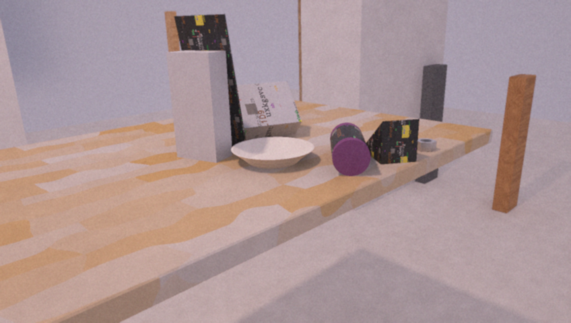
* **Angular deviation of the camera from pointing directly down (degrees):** 72 deg
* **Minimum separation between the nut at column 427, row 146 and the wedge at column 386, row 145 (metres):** 0.032 m
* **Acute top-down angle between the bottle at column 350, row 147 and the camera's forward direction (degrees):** 4 deg
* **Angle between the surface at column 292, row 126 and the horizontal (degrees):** 45 deg
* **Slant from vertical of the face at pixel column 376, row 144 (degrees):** 0 deg
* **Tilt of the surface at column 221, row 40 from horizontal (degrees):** 79 deg
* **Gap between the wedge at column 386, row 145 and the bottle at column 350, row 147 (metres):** 0.010 m
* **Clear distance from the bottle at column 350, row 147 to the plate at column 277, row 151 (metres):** 0.028 m
